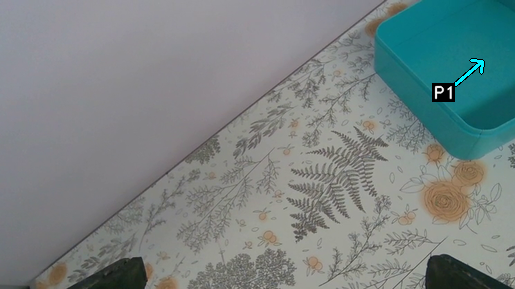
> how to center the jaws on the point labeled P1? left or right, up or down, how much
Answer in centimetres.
You point straight at the point labeled P1 after moving 24.3 cm right and 3.3 cm up.
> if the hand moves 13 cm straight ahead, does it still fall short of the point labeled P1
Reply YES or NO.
YES.
